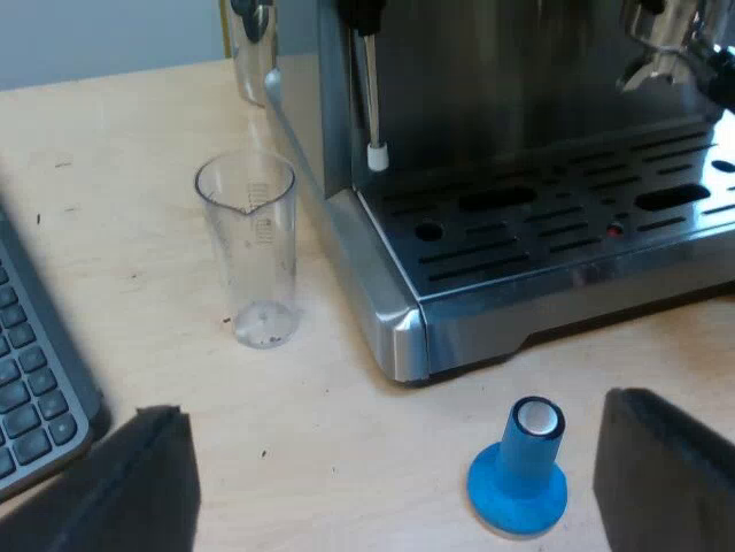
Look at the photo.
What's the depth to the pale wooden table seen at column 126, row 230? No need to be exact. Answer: 51 centimeters
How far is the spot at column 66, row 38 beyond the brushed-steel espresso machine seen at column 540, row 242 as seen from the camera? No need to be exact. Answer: 61 centimeters
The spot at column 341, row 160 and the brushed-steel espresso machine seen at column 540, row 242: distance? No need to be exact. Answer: 13 centimeters
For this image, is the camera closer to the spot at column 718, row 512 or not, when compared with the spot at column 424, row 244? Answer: yes
